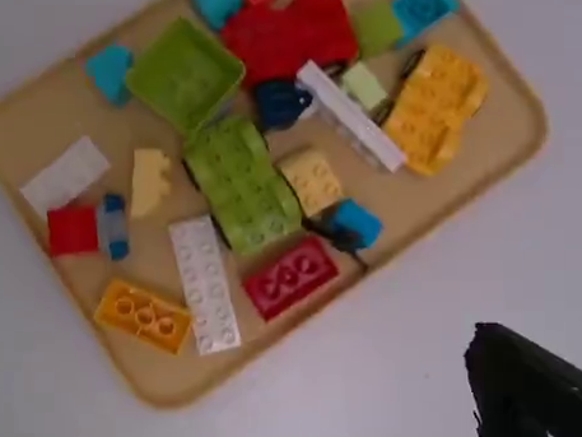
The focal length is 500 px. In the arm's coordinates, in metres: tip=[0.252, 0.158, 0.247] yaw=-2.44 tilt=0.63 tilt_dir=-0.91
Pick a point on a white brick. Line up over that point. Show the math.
White brick: at (205, 284)
Spot straight below the gripper: (218, 284)
Error right in the picture ≈ -0.009 m
Error up in the picture ≈ 0.000 m
Picture right, in the arm's axes = (cos(yaw), sin(yaw)) = (cos(-2.44), sin(-2.44)) = (-0.764, -0.645)
Picture up, in the arm's axes = (-sin(yaw), cos(yaw)) = (0.645, -0.764)
Move = error right × picture right + error up × picture up = -0.009 × (-0.764, -0.645) + 0.000 × (0.645, -0.764) = (0.007, 0.006) m
New position = tip + move = (0.252, 0.158) + (0.007, 0.006) = (0.259, 0.164) m
Distance to move = √(0.007² + 0.006²) = 0.009 m
Lined up already (within 0.02 m)? 0.009 < 0.02, so yes
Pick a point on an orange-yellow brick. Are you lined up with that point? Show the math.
Orange-yellow brick: at (143, 317)
Spot straight below the gripper: (218, 284)
Error right in the picture ≈ -0.053 m
Error up in the picture ≈ -0.022 m
Picture right, in the arm's axes = (cos(yaw), sin(yaw)) = (cos(-2.44), sin(-2.44)) = (-0.764, -0.645)
Picture up, in the arm's axes = (-sin(yaw), cos(yaw)) = (0.645, -0.764)
Move = error right × picture right + error up × picture up = -0.053 × (-0.764, -0.645) + (-0.022) × (0.645, -0.764) = (0.026, 0.051) m
New position = tip + move = (0.252, 0.158) + (0.026, 0.051) = (0.278, 0.209) m
Distance to move = √(0.026² + 0.051²) = 0.057 m
Lined up (within 0.02 m)? 0.057 ≥ 0.02, so no
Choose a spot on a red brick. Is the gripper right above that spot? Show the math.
Red brick: at (289, 277)
Spot straight below the gripper: (218, 284)
Error right in the picture ≈ 0.051 m
Error up in the picture ≈ 0.006 m
Picture right, in the arm's axes = (cos(yaw), sin(yaw)) = (cos(-2.44), sin(-2.44)) = (-0.764, -0.645)
Picture up, in the arm's axes = (-sin(yaw), cos(yaw)) = (0.645, -0.764)
Move = error right × picture right + error up × picture up = 0.051 × (-0.764, -0.645) + 0.006 × (0.645, -0.764) = (-0.035, -0.037) m
New position = tip + move = (0.252, 0.158) + (-0.035, -0.037) = (0.217, 0.121) m
Distance to move = √((-0.035)² + (-0.037)²) = 0.051 m
Lined up (within 0.02 m)? 0.051 ≥ 0.02, so no
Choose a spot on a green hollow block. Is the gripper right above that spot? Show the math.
Green hollow block: at (186, 75)
Spot straight below the gripper: (218, 284)
Error right in the picture ≈ -0.023 m
Error up in the picture ≈ 0.148 m
Picture right, in the arm's axes = (cos(yaw), sin(yaw)) = (cos(-2.44), sin(-2.44)) = (-0.764, -0.645)
Picture up, in the arm's axes = (-sin(yaw), cos(yaw)) = (0.645, -0.764)
Move = error right × picture right + error up × picture up = -0.023 × (-0.764, -0.645) + 0.148 × (0.645, -0.764) = (0.113, -0.098) m
New position = tip + move = (0.252, 0.158) + (0.113, -0.098) = (0.365, 0.060) m
Distance to move = √(0.113² + (-0.098)²) = 0.150 m
Lined up (within 0.02 m)? 0.150 ≥ 0.02, so no
